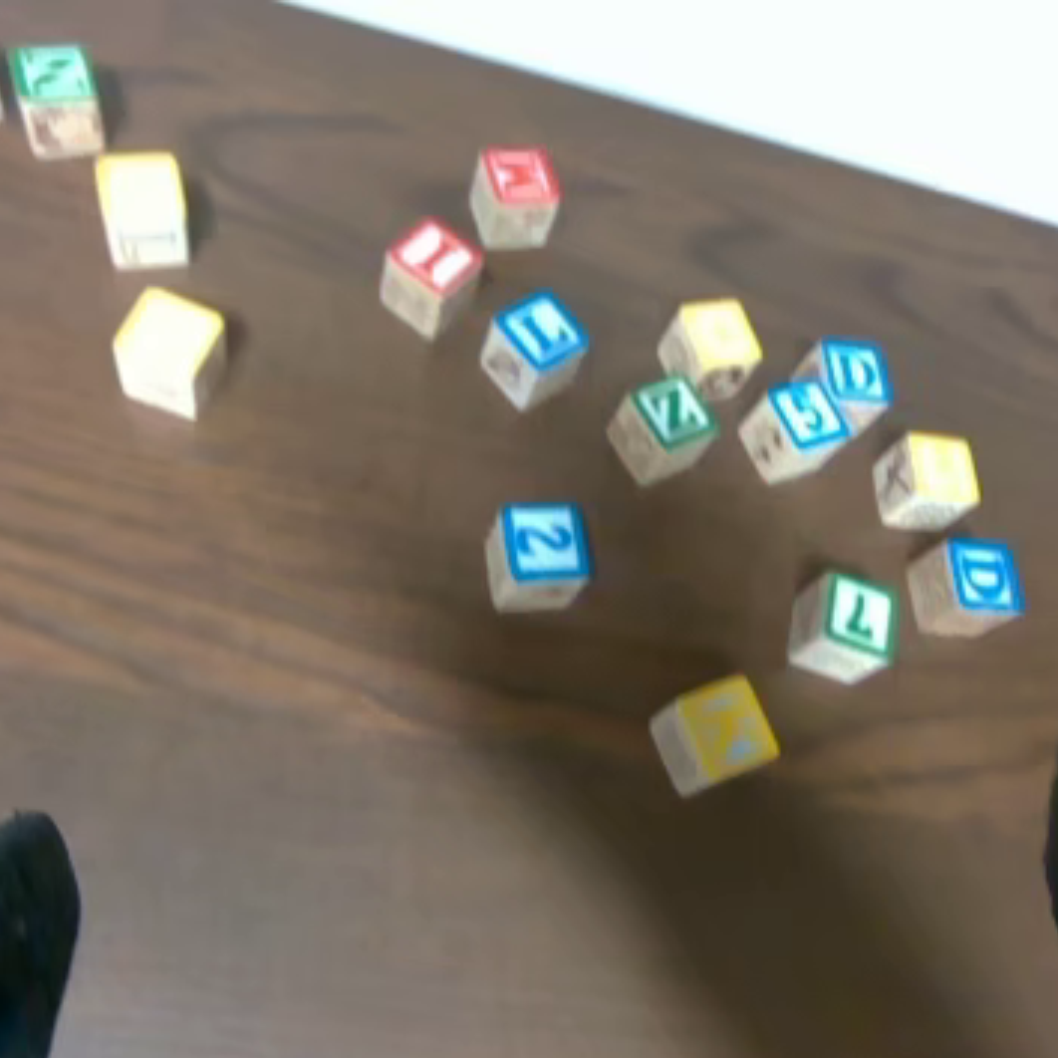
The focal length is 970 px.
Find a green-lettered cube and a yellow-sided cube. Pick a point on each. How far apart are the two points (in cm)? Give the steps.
Green-lettered cube: at (841, 644), depth ≈ 37.0 cm
Yellow-sided cube: at (715, 742), depth ≈ 34.0 cm
Difference in the image plane ≈ 6.2 cm
Depth difference = 37.0 - 34.0 = 3.0 cm
Straight-line distance = sqrt(difference in the image plane^2 + depth difference^2) = sqrt(6.2^2 + 3.0^2) = 6.9 cm
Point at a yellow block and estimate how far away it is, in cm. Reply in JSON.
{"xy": [715, 324], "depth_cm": 42.2}
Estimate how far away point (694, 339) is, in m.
0.415
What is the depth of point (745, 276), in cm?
48.2
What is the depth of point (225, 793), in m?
0.321
